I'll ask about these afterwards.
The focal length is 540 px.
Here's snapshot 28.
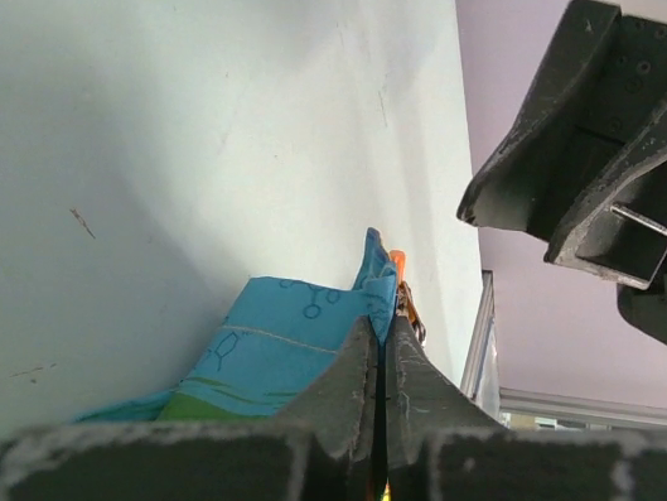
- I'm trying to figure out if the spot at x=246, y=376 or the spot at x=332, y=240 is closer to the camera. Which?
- The spot at x=246, y=376.
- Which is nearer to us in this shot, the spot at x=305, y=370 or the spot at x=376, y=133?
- The spot at x=305, y=370.
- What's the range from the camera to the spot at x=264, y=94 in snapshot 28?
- 224 millimeters.
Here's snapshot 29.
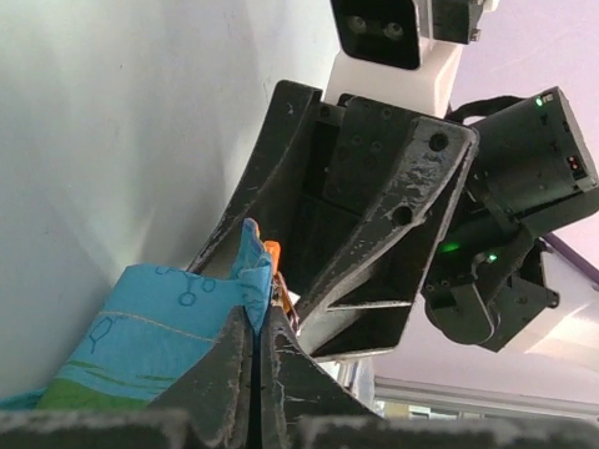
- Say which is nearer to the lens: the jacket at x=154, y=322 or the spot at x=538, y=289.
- The jacket at x=154, y=322.
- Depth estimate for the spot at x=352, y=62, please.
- 255 millimeters.
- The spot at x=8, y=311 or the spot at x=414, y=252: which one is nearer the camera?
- The spot at x=8, y=311.
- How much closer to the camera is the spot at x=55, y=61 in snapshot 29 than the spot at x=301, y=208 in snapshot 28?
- 98 millimeters.
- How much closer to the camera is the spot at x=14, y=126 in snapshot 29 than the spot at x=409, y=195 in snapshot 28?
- 269 millimeters.
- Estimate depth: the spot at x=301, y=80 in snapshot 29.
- 428 millimeters.
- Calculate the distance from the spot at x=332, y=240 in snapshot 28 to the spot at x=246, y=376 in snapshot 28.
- 140 millimeters.
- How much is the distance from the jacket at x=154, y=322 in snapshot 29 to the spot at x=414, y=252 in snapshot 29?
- 120 millimeters.
